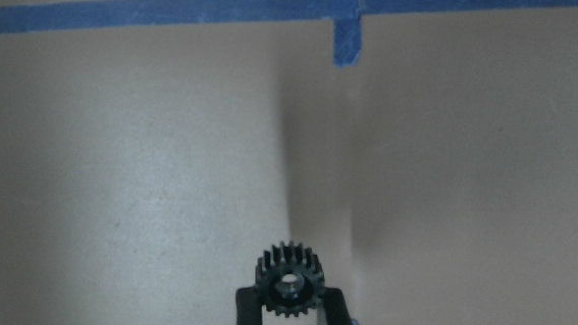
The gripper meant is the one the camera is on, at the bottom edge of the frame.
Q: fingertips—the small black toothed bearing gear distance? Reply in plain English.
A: Measured from the fingertips, the small black toothed bearing gear is 1.2 centimeters away.
